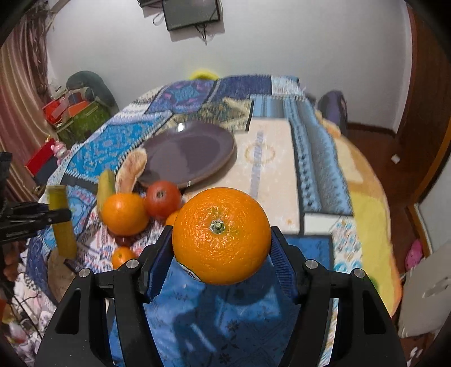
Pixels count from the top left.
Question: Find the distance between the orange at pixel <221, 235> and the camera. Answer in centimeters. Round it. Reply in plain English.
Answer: The camera sees the orange at pixel <221, 235> at a depth of 9 centimeters.

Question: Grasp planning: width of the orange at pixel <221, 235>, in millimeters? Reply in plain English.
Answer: The estimated width of the orange at pixel <221, 235> is 58 millimeters.

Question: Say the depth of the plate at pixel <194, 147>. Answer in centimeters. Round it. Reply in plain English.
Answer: Seen from the camera, the plate at pixel <194, 147> lies at a depth of 33 centimeters.

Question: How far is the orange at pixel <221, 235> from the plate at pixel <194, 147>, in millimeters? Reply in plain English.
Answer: The straight-line distance between the orange at pixel <221, 235> and the plate at pixel <194, 147> is 261 millimeters.

